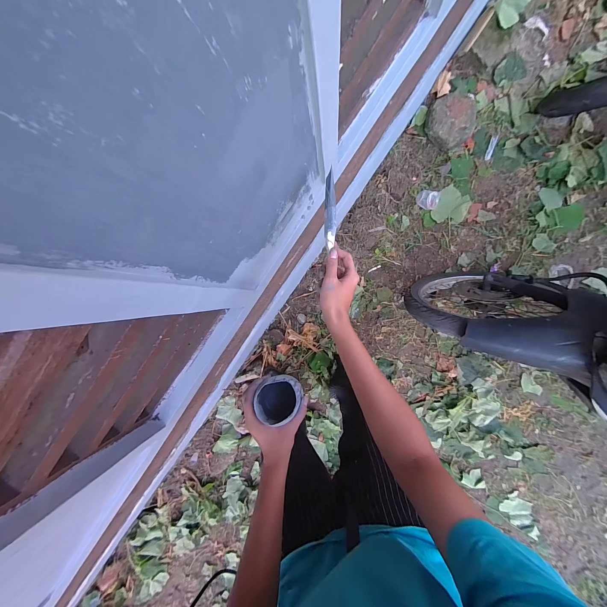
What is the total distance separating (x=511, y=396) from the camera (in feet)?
3.93

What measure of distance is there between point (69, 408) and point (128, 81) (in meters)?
0.42

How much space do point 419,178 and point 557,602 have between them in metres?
1.33

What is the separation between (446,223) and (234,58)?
1.25 metres

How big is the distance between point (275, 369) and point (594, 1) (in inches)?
83.76

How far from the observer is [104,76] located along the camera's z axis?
0.15 metres

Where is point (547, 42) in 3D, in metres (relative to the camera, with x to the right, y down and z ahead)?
(1.046, -1.119, 1.128)

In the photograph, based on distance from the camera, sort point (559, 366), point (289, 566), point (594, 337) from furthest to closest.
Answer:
point (559, 366), point (594, 337), point (289, 566)

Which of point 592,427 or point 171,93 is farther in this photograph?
point 592,427

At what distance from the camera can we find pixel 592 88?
84.7 cm

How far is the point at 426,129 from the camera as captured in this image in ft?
3.73

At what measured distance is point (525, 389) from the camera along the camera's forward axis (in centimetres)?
119.0

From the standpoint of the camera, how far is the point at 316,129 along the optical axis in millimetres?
419

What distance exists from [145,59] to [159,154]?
5.9 centimetres

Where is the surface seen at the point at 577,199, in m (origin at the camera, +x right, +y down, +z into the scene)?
(1.209, -0.457, 1.159)

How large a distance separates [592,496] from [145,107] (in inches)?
78.91

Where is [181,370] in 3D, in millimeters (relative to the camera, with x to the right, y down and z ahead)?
(-304, 167, 652)

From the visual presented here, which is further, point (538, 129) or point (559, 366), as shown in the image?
point (538, 129)

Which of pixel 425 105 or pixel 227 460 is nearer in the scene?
pixel 425 105

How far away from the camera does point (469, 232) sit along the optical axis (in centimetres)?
121.9

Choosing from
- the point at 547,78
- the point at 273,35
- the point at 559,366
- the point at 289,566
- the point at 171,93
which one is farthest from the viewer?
the point at 547,78

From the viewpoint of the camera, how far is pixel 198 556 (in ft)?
4.72

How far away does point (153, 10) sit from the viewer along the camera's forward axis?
15.1 centimetres
